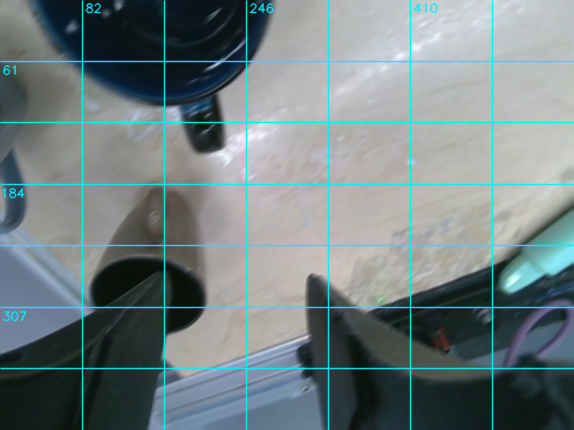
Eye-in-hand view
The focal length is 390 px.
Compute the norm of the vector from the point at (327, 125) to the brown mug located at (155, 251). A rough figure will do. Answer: Around 141 millimetres.
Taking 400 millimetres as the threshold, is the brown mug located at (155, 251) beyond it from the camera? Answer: No.
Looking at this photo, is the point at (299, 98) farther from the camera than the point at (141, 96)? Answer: Yes.
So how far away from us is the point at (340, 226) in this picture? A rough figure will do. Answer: Around 317 millimetres.
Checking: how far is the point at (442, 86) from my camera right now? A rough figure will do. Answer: Around 260 millimetres.
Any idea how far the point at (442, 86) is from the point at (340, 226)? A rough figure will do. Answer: Around 124 millimetres.
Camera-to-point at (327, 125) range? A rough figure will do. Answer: Around 265 millimetres.
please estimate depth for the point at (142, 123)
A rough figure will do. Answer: Around 247 millimetres.
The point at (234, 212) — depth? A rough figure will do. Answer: Around 296 millimetres.
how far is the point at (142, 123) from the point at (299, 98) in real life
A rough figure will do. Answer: Around 104 millimetres.
